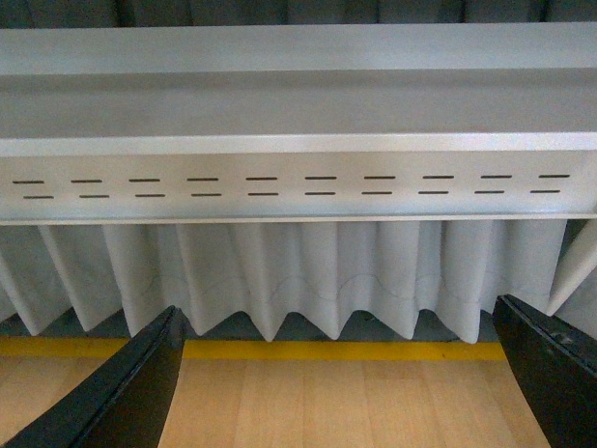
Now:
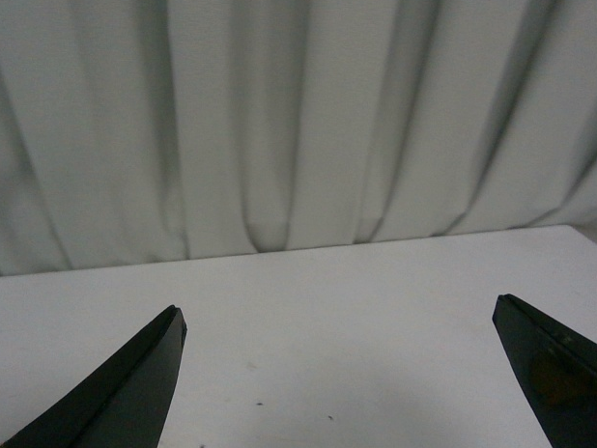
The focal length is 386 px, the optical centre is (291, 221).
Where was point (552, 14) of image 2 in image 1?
out of view
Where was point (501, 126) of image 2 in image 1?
out of view
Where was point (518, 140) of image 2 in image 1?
out of view
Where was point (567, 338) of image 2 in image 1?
on the gripper
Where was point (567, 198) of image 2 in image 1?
out of view
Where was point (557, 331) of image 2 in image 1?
on the gripper
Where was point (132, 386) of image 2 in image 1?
on the gripper
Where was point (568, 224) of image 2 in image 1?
out of view
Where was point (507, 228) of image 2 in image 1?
out of view
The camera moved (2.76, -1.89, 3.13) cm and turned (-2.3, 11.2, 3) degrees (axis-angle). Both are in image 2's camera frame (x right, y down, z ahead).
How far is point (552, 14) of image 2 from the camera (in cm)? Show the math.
Same point in image 1: out of view, so can't triangulate
Depth ≈ 38.4 cm
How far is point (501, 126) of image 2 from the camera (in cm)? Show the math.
Same point in image 1: out of view, so can't triangulate
Depth ≈ 46.7 cm
